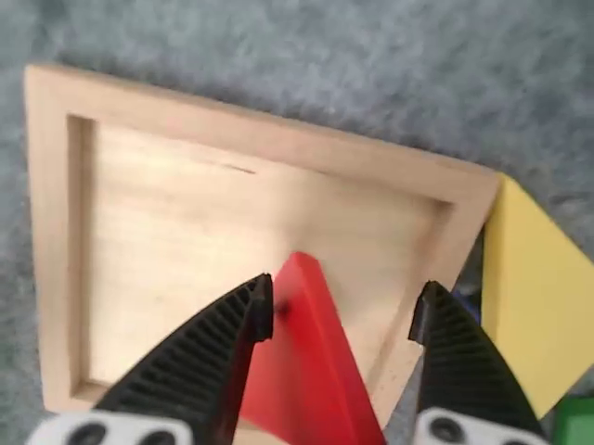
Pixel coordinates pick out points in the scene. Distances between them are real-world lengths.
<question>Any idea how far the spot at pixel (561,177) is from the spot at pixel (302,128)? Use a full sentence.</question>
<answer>The actual distance between the spot at pixel (561,177) and the spot at pixel (302,128) is close to 8.1cm.</answer>
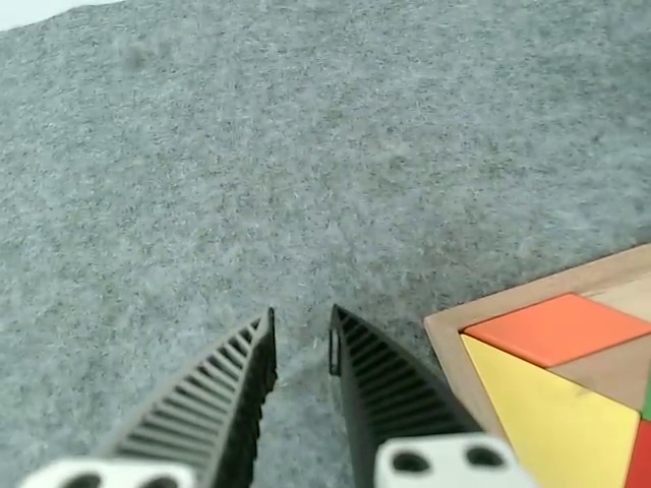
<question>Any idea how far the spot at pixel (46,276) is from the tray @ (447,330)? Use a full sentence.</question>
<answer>The actual distance between the spot at pixel (46,276) and the tray @ (447,330) is close to 17.5cm.</answer>
